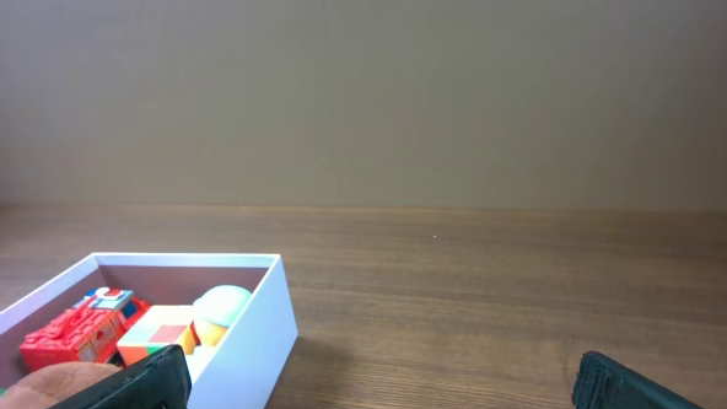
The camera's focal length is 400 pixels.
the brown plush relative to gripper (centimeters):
left: 19.5, then down: 11.1, then forward: 9.8
